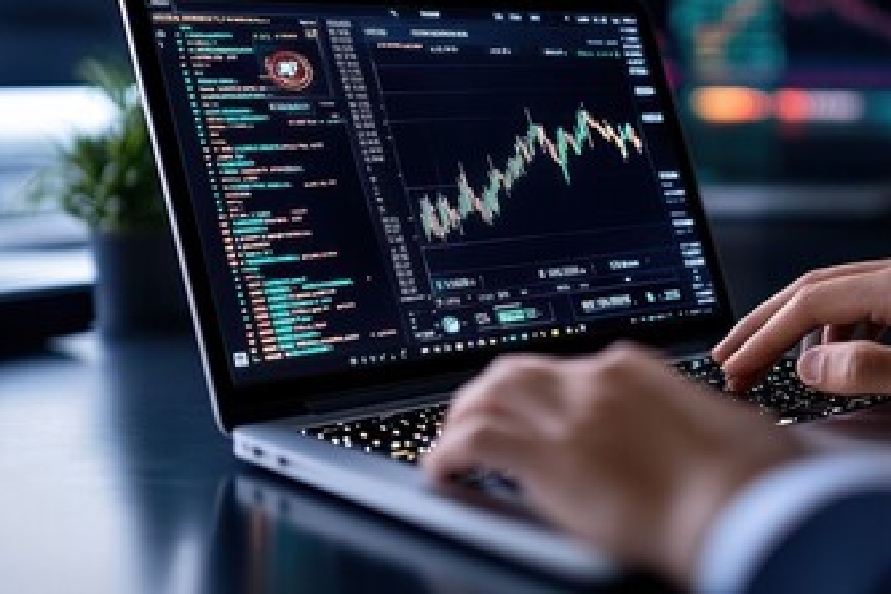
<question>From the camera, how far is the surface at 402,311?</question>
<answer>1153 mm</answer>
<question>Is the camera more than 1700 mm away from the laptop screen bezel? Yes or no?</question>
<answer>No</answer>
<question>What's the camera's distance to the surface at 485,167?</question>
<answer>1211 mm</answer>
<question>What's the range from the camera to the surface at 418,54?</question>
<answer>1216 mm</answer>
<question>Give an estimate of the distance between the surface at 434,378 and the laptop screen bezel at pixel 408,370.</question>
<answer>16 mm</answer>
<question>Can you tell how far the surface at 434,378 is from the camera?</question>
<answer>1155 mm</answer>
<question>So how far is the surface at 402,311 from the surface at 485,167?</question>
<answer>97 mm</answer>
